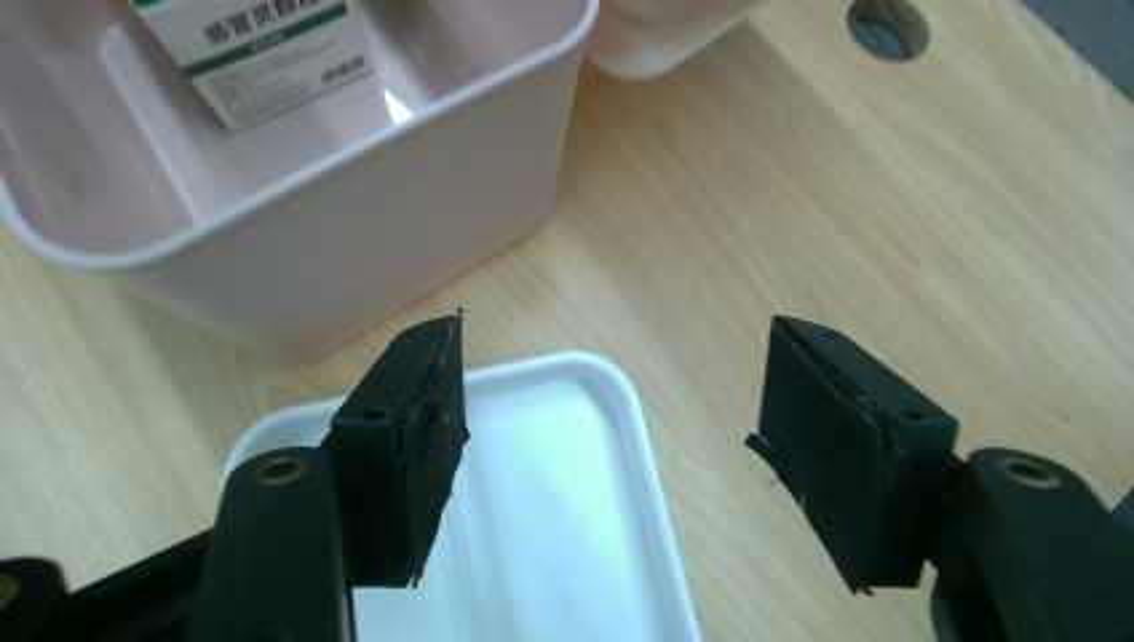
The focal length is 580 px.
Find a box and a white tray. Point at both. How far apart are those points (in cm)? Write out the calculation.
Box: pixel (266, 52), depth ≈ 25.3 cm
White tray: pixel (552, 568), depth ≈ 23.7 cm
Offset across the image ≈ 25.2 cm
Depth offset = 25.3 - 23.7 = 1.6 cm
Total distance = √(offset across the image² + depth offset²) = √(25.2² + 1.6²) = 25.3 cm
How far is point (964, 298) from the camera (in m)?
0.287
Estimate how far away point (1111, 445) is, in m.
0.272
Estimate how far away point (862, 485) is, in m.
0.073
